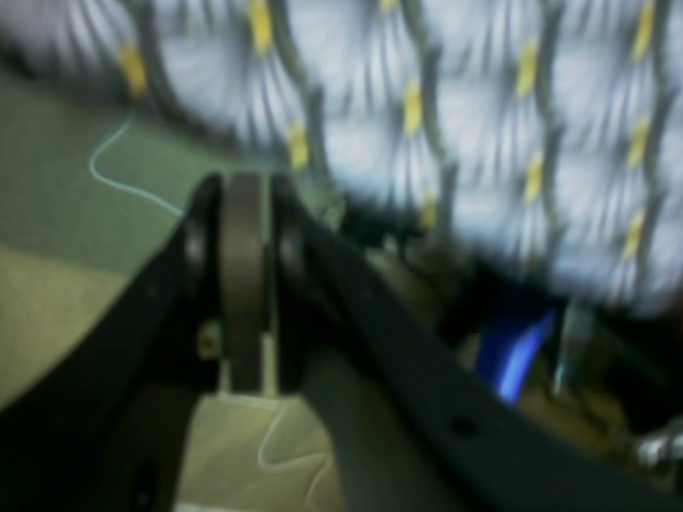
Q1. Which one is deeper in the image, the surface at [299, 97] or the surface at [423, 195]?
A1. Probably the surface at [423, 195].

Q2. Which of the surface at [303, 26] and the surface at [616, 191] is the camera farther from?
A2. The surface at [616, 191] is deeper.

Q3. Please estimate how far the surface at [344, 6] lies from the surface at [616, 191].
A3. Just about 3.5 in.

